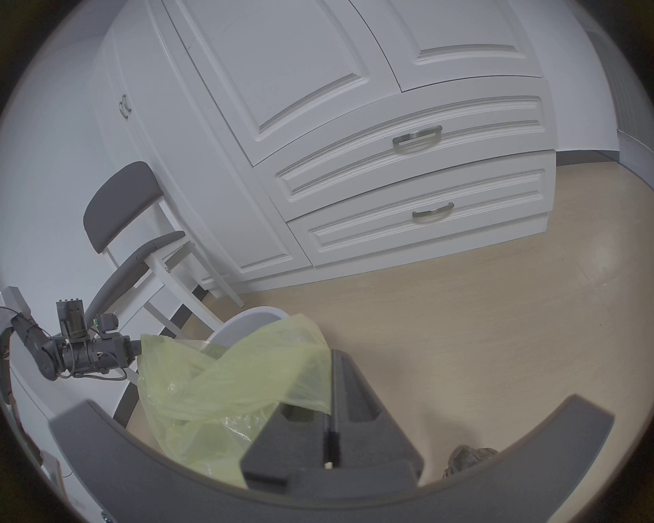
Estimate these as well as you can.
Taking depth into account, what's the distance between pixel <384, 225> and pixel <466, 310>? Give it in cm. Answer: 29.2cm
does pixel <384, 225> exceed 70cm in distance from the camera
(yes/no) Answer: No
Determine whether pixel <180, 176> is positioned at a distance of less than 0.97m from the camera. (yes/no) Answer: Yes
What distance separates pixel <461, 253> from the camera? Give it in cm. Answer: The camera is 45.5cm from pixel <461, 253>.
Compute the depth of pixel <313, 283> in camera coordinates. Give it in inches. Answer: The depth is 26.7in.
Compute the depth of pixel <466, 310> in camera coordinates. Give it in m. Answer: About 0.333m.
